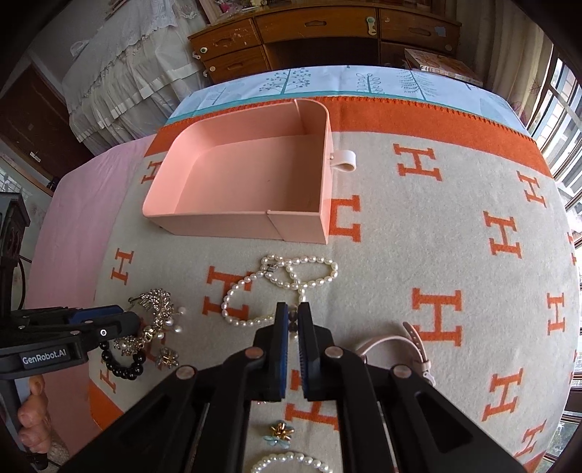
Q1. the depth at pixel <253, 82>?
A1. Approximately 30.4 cm.

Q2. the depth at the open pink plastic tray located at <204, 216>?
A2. Approximately 15.9 cm.

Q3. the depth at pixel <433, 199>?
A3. Approximately 16.6 cm.

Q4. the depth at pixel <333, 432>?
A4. Approximately 12.3 cm.

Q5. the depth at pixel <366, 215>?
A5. Approximately 17.6 cm.

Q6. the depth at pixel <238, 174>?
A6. Approximately 22.1 cm.

